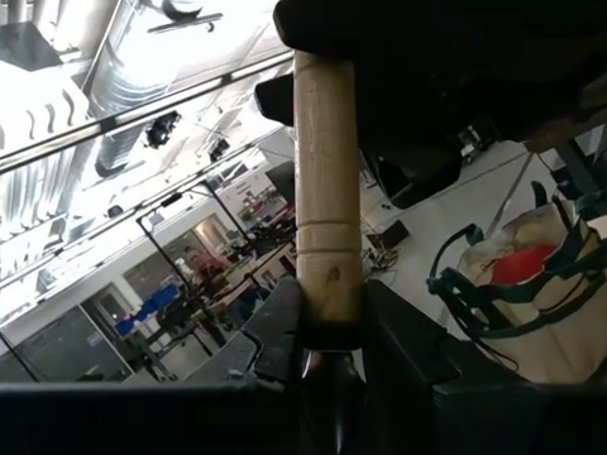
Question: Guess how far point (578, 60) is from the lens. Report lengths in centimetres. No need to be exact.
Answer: 11

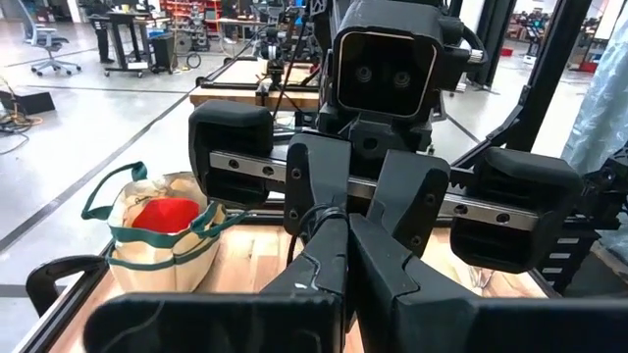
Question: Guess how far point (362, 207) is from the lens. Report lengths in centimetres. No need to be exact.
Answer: 17

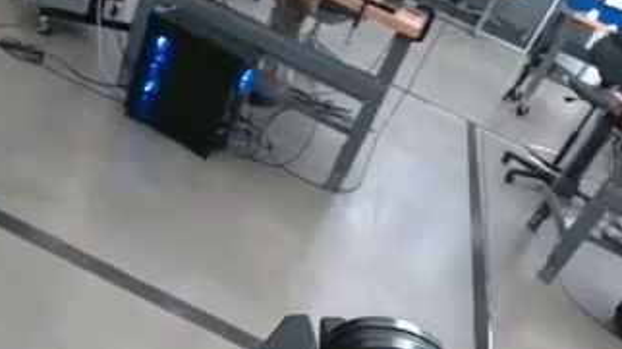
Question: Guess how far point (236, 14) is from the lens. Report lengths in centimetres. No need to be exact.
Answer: 281

